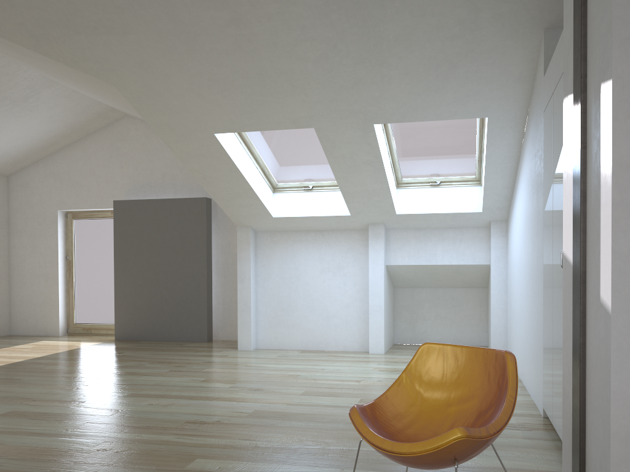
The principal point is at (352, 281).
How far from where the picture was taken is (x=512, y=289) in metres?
6.22

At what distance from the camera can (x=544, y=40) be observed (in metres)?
3.99

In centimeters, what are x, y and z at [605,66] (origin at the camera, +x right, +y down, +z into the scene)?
(75, -64, 163)

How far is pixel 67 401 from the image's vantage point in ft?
15.1

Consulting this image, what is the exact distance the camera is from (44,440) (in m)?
3.53

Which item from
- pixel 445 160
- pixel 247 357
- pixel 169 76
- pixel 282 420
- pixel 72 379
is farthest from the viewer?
pixel 247 357

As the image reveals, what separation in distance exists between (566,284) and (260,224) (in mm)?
5673

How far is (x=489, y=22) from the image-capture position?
13.0ft

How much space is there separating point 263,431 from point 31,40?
3684mm

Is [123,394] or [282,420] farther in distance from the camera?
[123,394]

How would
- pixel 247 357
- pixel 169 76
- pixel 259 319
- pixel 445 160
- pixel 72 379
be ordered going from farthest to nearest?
pixel 259 319 → pixel 247 357 → pixel 445 160 → pixel 72 379 → pixel 169 76

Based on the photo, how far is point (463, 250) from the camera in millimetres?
7110

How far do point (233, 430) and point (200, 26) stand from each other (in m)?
3.03

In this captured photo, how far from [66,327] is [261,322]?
411 cm

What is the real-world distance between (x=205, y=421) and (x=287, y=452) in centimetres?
96

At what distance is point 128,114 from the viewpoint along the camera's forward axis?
8.69 m

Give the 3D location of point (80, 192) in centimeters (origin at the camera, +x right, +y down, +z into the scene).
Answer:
(-459, -151, 921)

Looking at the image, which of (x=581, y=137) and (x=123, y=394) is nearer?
(x=581, y=137)

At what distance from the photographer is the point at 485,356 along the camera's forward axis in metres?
2.61

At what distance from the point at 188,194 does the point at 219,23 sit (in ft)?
16.3

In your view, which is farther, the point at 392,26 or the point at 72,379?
the point at 72,379

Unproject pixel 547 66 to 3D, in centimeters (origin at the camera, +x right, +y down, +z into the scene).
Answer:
(142, -157, 398)

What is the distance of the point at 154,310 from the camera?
862cm
